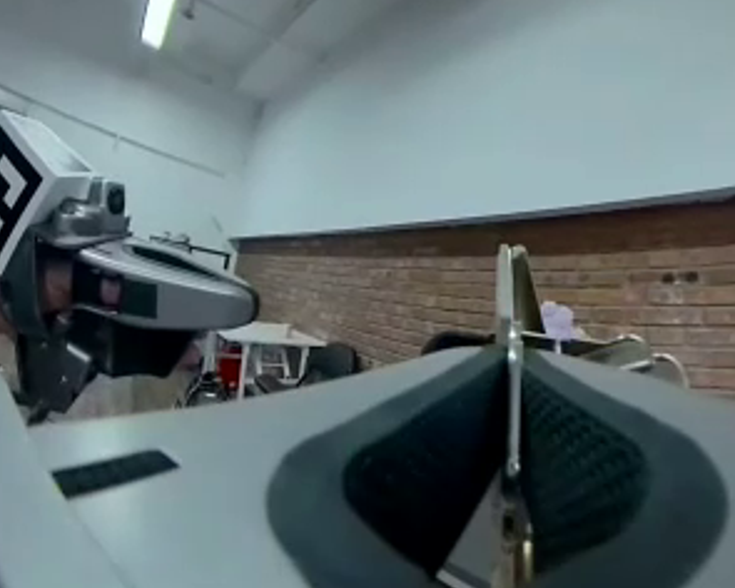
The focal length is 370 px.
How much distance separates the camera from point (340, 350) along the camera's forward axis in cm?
224.5

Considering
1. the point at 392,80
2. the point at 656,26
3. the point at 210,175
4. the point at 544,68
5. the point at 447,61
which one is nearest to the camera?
the point at 656,26

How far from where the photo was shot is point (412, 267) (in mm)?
1878

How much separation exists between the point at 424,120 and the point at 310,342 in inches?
57.84

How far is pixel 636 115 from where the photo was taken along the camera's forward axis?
836 mm

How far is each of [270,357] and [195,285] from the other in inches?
88.63

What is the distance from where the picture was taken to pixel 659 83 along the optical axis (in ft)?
2.509

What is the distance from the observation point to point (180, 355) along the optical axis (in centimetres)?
26.8

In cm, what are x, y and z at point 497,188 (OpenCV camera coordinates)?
(46.5, -37.8, 129.9)

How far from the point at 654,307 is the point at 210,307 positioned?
1.139 meters

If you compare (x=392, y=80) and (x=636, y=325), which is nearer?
(x=636, y=325)

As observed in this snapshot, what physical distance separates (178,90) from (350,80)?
2.700 m

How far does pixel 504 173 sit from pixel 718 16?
0.937m

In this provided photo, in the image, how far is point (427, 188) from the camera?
1646 millimetres

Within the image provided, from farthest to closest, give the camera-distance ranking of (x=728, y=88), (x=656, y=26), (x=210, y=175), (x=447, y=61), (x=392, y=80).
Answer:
(x=210, y=175) → (x=392, y=80) → (x=447, y=61) → (x=656, y=26) → (x=728, y=88)

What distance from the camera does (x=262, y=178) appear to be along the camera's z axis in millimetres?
3766

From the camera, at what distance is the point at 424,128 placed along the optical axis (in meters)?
1.711

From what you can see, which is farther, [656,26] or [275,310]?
[275,310]

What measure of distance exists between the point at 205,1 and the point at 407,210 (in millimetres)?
2720

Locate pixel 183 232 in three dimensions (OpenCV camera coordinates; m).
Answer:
(-2.088, -0.578, 4.370)

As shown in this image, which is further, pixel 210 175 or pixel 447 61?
pixel 210 175

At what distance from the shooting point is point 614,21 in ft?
2.866

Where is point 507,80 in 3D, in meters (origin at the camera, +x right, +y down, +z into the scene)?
(0.533, -0.856, 1.291)
